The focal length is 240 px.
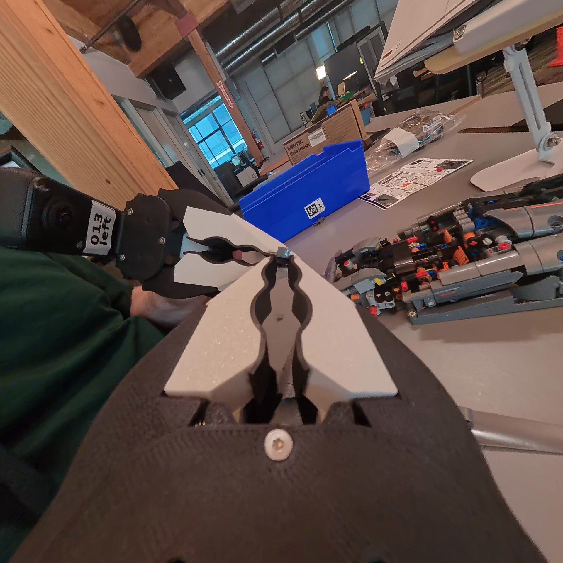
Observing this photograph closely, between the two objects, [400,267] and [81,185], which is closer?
[400,267]

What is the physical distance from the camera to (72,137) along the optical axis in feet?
1.84

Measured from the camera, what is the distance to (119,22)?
349.4cm

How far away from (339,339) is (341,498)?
0.04 metres

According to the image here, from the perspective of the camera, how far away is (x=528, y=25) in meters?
0.20

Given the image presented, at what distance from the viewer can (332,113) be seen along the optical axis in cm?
83.2

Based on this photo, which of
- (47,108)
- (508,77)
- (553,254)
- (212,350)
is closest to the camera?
(212,350)

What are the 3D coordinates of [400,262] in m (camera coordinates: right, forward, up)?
(0.114, 0.226, 0.018)

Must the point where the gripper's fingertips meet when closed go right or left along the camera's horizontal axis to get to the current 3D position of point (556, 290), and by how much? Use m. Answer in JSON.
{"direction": "right", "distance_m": 0.194}

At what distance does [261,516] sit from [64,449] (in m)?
0.25

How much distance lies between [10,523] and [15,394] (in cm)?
8.2

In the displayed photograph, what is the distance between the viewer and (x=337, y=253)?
0.31 meters

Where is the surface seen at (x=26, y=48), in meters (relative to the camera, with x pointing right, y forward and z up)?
(-0.517, 0.479, 0.473)

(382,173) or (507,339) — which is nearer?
(507,339)

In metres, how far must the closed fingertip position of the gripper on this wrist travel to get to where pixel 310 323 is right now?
0.07

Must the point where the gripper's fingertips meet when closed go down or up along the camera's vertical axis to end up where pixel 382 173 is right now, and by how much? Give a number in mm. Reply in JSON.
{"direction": "up", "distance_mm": 242}

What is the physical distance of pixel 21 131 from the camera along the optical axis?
1.811ft

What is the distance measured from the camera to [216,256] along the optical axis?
0.685 ft

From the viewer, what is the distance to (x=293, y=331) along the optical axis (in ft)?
0.96

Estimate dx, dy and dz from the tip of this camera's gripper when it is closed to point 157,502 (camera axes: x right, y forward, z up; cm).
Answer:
(-2.2, -11.1, -5.4)

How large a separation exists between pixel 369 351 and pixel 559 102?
2.105 feet

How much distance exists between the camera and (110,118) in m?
0.60

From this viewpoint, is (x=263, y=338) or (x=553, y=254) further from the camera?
(x=553, y=254)

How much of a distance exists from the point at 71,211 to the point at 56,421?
0.570 feet

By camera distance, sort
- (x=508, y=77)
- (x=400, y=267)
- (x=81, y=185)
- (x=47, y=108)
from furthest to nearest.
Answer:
1. (x=508, y=77)
2. (x=81, y=185)
3. (x=47, y=108)
4. (x=400, y=267)

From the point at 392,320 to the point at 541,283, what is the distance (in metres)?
0.10

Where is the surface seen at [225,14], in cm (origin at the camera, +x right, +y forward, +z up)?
(-99.7, 423.6, 479.4)
